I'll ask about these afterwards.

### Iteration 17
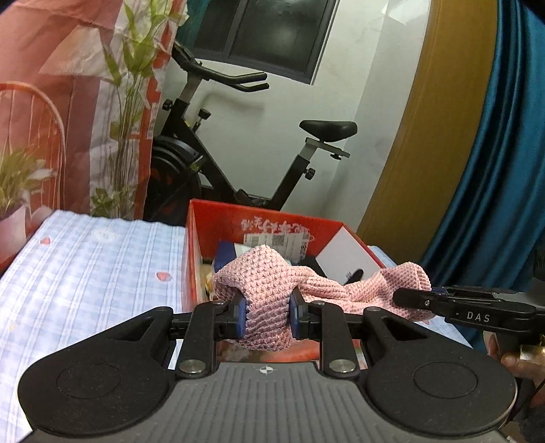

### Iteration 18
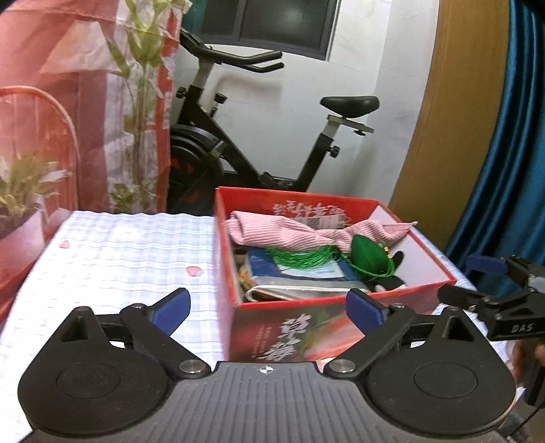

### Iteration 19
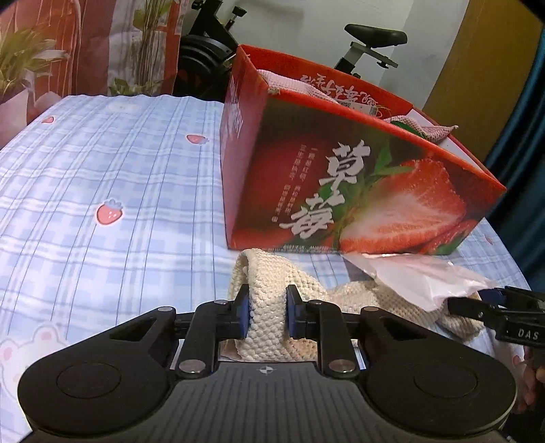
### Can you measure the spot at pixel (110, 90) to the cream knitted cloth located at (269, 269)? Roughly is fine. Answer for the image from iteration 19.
~667 mm

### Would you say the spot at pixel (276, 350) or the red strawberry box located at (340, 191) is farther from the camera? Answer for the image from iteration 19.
the red strawberry box located at (340, 191)

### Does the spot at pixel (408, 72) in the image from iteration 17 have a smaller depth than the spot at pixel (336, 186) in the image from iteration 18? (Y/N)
Y

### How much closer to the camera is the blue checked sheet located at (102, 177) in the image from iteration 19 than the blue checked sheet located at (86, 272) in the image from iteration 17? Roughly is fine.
127 mm

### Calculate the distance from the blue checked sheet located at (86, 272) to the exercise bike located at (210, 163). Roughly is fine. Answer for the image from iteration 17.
~815 mm

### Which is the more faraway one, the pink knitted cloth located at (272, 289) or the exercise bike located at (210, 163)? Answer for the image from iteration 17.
the exercise bike

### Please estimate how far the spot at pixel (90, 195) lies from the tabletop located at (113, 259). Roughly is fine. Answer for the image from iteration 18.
~291 mm

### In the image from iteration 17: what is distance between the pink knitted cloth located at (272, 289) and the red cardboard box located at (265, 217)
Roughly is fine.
~316 mm

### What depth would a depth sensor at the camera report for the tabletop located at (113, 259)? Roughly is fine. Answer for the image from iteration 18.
~372 mm

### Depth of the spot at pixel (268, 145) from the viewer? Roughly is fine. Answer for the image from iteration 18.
~1280 mm

